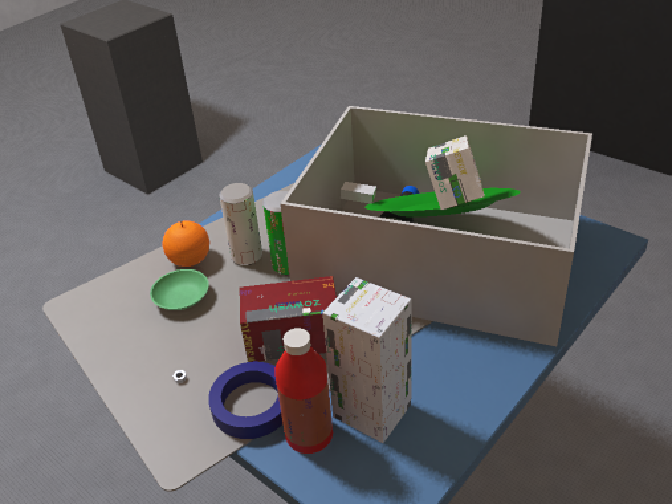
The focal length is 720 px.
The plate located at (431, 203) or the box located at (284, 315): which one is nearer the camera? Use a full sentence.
From the camera's viewpoint, the closer of the plate located at (431, 203) and the box located at (284, 315) is the box.
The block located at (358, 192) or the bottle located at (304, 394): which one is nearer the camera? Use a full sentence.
From the camera's viewpoint, the closer of the block located at (358, 192) and the bottle located at (304, 394) is the bottle.
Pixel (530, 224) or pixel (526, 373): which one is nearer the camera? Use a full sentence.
From the camera's viewpoint, the closer of pixel (530, 224) and pixel (526, 373) is pixel (526, 373).
